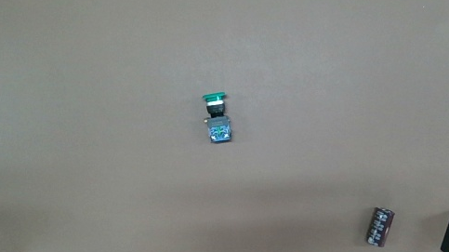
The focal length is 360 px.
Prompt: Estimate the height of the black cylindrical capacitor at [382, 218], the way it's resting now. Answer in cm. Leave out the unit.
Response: 2.5

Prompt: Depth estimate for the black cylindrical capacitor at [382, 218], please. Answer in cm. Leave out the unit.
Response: 60.0

